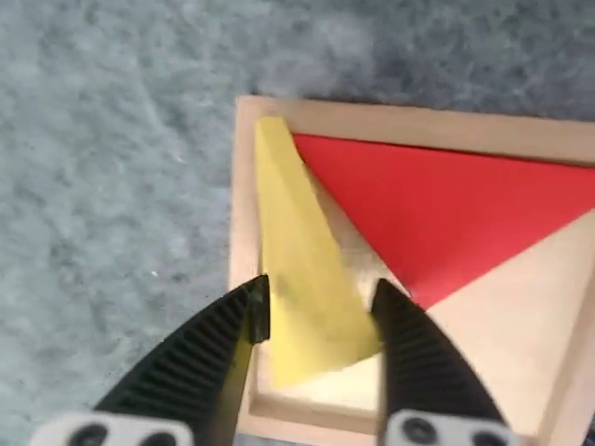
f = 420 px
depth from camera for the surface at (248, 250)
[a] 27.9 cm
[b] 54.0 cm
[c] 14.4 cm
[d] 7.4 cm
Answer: [c] 14.4 cm
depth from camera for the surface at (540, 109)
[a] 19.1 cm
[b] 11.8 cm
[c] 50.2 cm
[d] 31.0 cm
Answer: [b] 11.8 cm
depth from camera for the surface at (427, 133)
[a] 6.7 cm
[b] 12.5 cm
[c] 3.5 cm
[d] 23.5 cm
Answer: [b] 12.5 cm
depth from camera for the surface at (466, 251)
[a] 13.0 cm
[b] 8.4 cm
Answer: [a] 13.0 cm
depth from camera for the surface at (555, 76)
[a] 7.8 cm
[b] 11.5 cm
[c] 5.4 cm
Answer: [b] 11.5 cm
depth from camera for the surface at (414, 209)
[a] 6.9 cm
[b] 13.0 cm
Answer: [b] 13.0 cm
